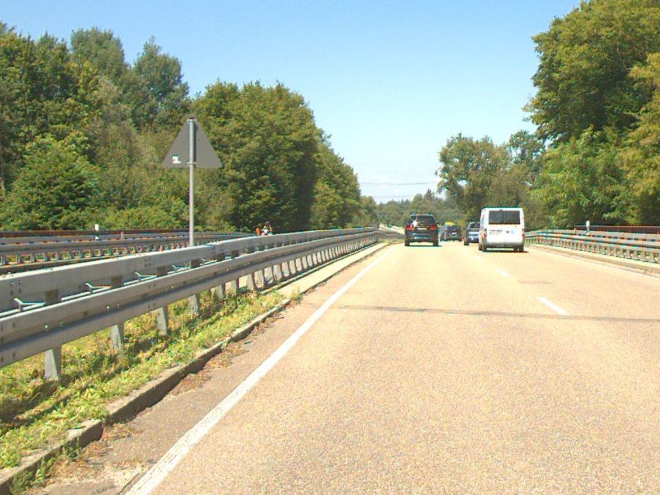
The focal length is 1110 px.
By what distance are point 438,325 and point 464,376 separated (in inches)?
163

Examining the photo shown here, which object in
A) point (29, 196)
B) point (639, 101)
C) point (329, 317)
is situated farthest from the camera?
point (29, 196)

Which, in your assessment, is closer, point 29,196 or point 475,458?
point 475,458

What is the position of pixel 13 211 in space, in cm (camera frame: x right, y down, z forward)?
(-2064, -225, 7562)

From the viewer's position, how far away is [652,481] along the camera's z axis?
5958 mm

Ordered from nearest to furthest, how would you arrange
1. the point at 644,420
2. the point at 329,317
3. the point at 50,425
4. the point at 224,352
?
1. the point at 50,425
2. the point at 644,420
3. the point at 224,352
4. the point at 329,317

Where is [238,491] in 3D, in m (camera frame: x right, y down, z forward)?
(-0.48, 1.25, 6.08)

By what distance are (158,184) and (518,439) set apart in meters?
71.1

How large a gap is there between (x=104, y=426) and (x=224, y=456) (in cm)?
107

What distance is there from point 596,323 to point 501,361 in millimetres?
3549

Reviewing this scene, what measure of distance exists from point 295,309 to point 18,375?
7.11m

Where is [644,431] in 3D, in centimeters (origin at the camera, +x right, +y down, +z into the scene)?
(210, 118, 730)

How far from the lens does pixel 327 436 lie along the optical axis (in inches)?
292

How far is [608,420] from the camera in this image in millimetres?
7690

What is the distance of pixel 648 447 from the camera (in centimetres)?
685

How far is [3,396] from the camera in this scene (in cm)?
844

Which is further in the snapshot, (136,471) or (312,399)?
(312,399)

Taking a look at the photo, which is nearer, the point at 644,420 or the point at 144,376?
the point at 644,420

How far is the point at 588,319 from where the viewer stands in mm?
14472

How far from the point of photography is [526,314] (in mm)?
15239

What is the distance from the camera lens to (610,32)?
61.3 metres

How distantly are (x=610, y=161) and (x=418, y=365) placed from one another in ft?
164

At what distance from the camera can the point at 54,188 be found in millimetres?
75125
